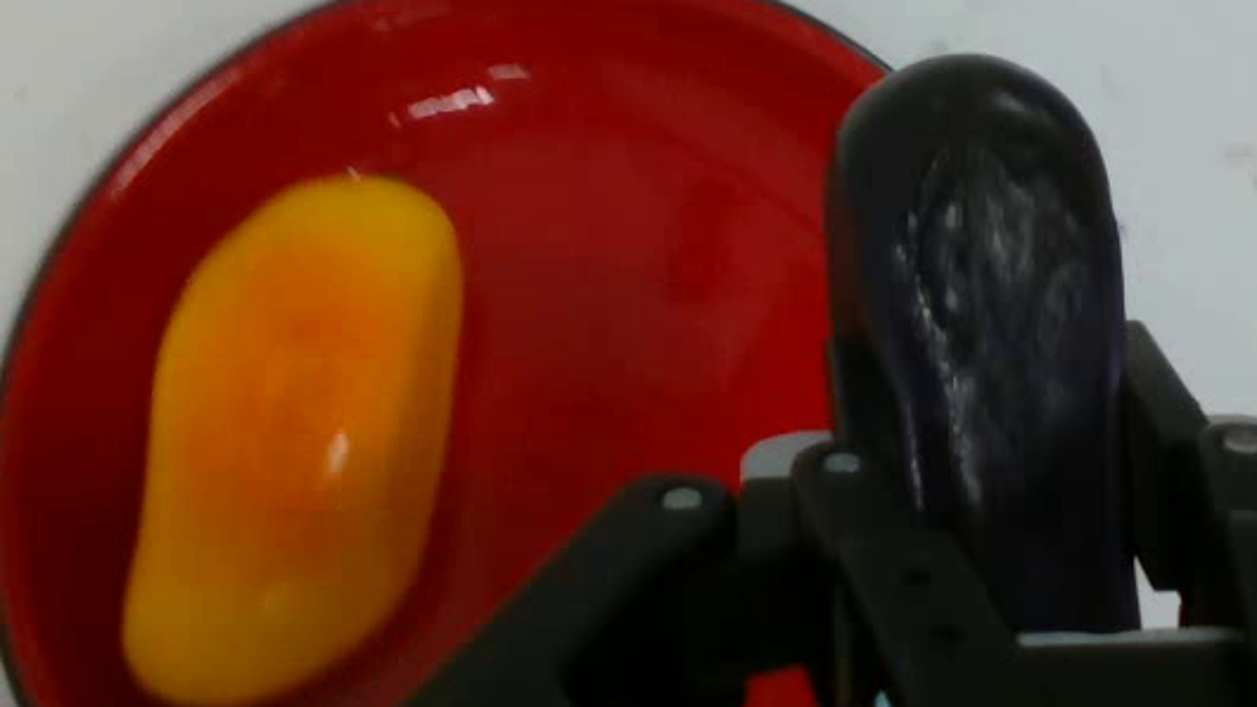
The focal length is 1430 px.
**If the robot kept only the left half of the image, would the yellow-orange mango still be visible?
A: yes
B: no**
A

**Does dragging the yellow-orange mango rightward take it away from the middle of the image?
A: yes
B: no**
B

